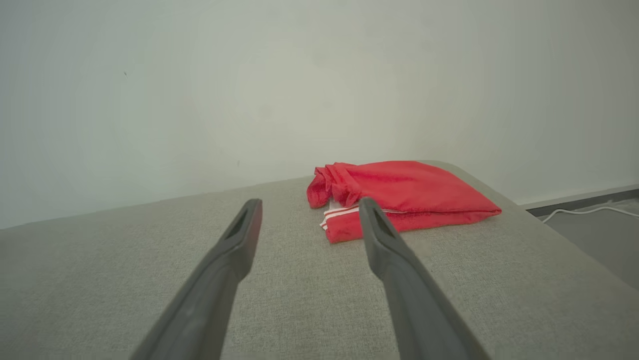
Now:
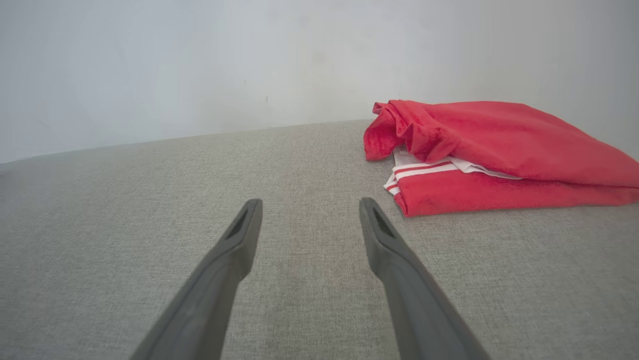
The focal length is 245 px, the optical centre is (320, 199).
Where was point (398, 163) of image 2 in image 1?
[331, 208]
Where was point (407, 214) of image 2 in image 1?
[332, 241]
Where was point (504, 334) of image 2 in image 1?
[381, 304]
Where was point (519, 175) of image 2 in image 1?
[400, 210]
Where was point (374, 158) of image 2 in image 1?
[315, 206]
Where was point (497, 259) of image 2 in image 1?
hidden
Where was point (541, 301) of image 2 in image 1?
hidden
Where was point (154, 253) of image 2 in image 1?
[159, 285]
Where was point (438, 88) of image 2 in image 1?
[372, 147]
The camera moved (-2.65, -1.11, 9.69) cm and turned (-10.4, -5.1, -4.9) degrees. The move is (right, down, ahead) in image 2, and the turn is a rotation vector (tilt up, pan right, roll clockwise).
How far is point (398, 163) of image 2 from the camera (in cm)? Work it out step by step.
Same point in image 1: (331, 208)
Lens distortion: small
With the camera's turn undone = (331, 208) rotated by (10.4, 5.1, 4.9) degrees = (354, 165)
Parallax in x = 354 - 398 = -44 px
Pixels from centre = 354 - 320 = 34 px
Depth = (focal length * move right - pixels from centre * move ahead) / parallax = (245 * (-2.65) - 34 * 9.69) / (-44) = (-649.25 - 329.46) / (-44) = -978.71 / (-44) = 22.2 cm
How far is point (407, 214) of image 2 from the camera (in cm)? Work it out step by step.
Same point in image 1: (332, 241)
Lens distortion: small
With the camera's turn undone = (332, 241) rotated by (10.4, 5.1, 4.9) degrees = (352, 198)
Parallax in x = 352 - 407 = -55 px
Pixels from centre = 352 - 320 = 32 px
Depth = (focal length * move right - pixels from centre * move ahead) / parallax = (245 * (-2.65) - 32 * 9.69) / (-55) = (-649.25 - 310.08) / (-55) = -959.33 / (-55) = 17.4 cm
